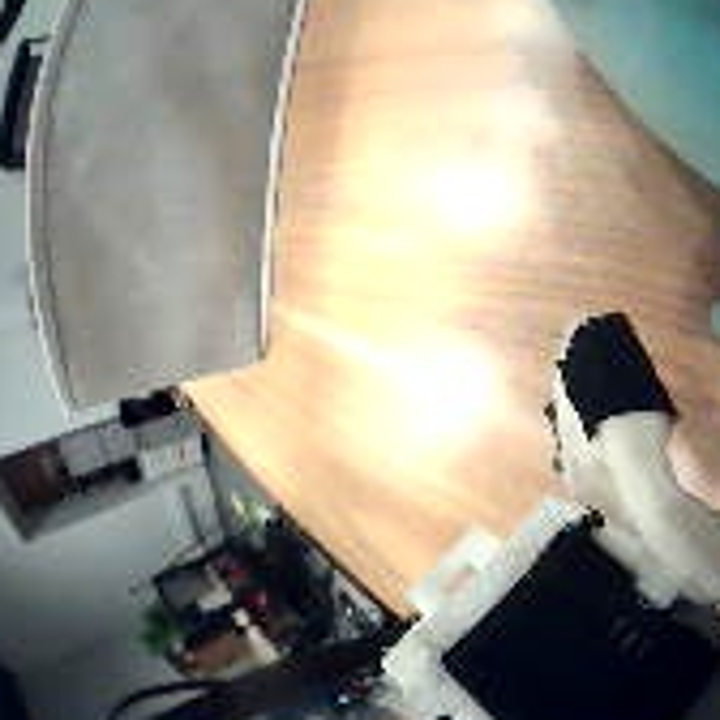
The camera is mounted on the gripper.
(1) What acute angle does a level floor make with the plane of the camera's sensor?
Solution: 47 deg
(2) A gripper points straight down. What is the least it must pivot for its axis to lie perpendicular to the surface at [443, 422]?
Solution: 0 deg
